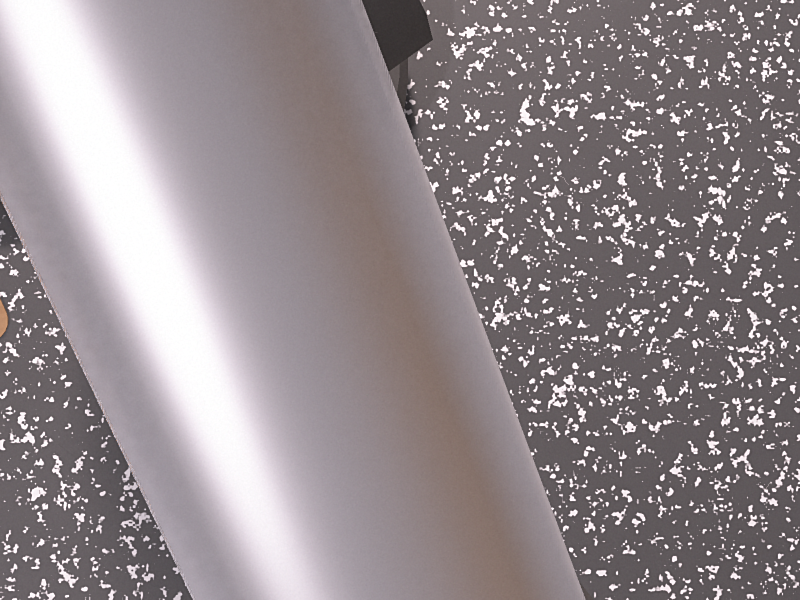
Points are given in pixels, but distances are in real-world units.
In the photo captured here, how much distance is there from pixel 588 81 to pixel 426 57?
0.263 feet

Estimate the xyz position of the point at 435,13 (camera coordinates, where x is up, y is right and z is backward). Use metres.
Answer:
(0.140, 0.017, -0.694)

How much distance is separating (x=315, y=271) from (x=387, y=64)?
30.4cm

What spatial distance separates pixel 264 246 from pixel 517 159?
1.446ft

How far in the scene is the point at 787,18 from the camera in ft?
2.283

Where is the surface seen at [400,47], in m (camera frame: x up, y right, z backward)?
(0.098, 0.000, -0.553)

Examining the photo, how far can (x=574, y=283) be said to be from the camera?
27.10 inches

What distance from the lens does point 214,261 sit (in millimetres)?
262

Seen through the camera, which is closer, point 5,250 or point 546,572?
point 546,572

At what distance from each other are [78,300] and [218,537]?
0.181 ft

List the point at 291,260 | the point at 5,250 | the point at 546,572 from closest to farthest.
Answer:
the point at 291,260 → the point at 546,572 → the point at 5,250

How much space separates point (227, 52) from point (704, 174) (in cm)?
47.4

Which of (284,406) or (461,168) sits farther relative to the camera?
(461,168)

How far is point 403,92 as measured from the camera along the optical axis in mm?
660

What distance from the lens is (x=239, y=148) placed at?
0.257m

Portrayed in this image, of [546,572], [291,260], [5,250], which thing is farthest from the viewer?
[5,250]

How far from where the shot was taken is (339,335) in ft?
0.888

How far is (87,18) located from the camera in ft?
0.808

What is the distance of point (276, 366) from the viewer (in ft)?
0.883

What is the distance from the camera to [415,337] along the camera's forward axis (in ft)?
0.920

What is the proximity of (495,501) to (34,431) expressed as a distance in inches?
17.06

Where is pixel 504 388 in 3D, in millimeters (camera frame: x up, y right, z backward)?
(-20, 24, -319)
